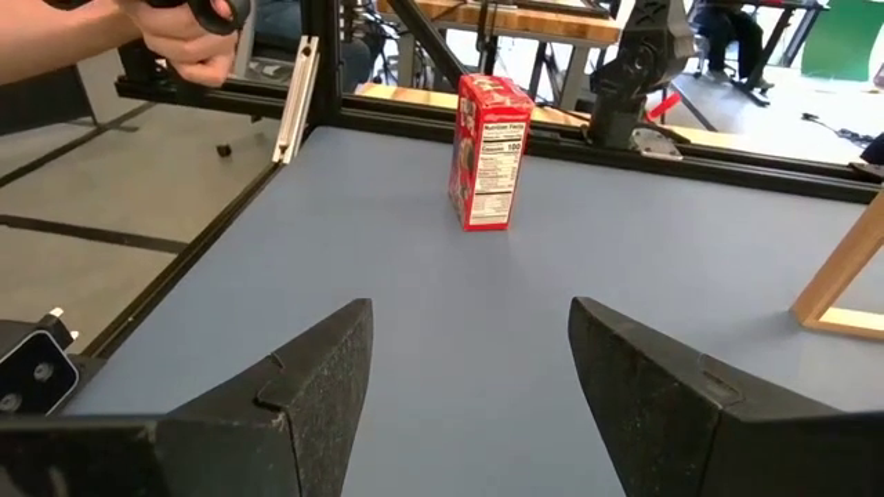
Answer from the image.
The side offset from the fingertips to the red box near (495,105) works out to 31 mm right.
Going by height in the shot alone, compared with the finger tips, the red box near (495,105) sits higher.
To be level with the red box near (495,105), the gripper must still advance 264 mm.
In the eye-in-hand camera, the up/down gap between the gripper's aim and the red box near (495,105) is 35 mm up.
